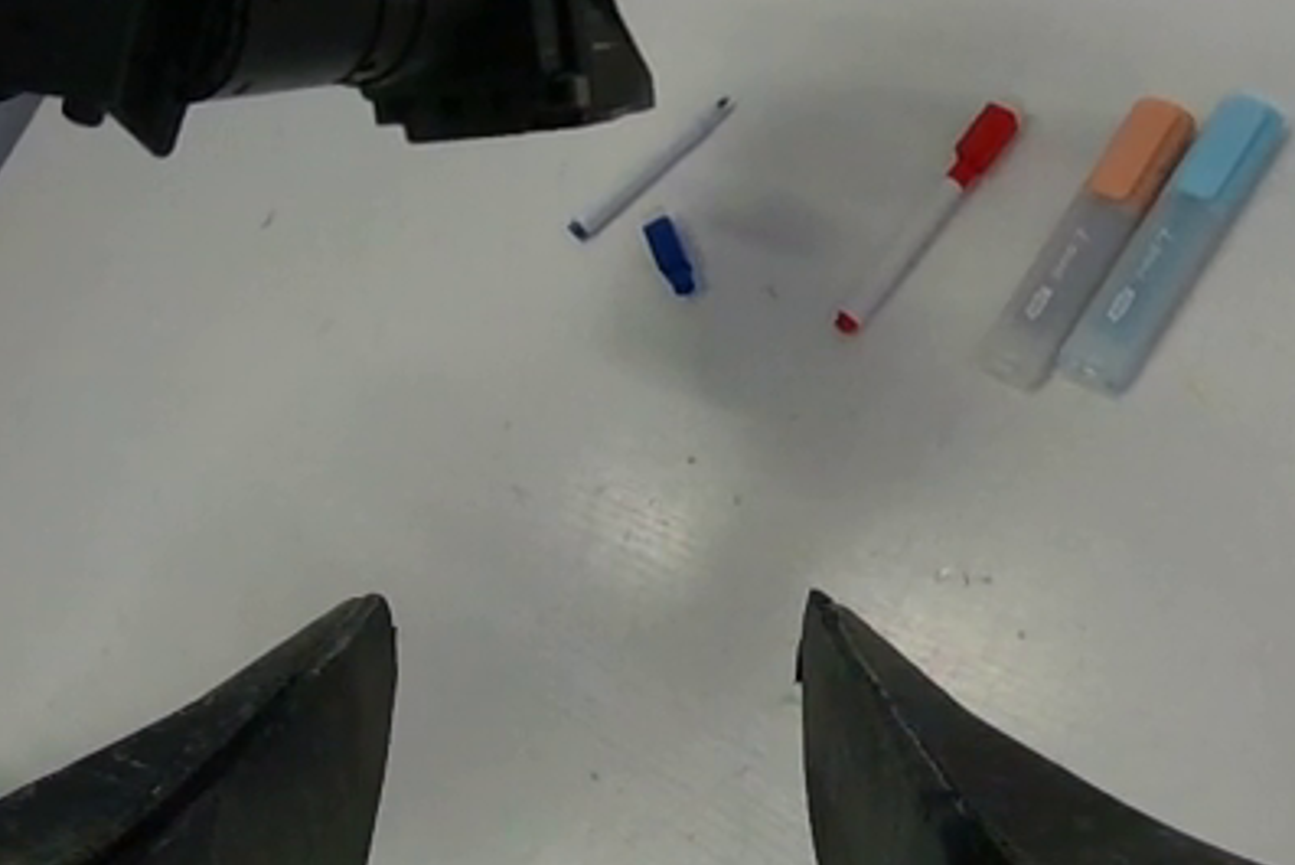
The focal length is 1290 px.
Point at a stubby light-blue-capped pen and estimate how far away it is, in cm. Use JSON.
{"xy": [1231, 161], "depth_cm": 44.6}
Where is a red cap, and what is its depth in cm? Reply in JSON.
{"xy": [990, 135], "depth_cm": 49.1}
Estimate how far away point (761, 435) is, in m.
0.50
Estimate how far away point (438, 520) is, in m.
0.55
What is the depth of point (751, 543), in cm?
48.5
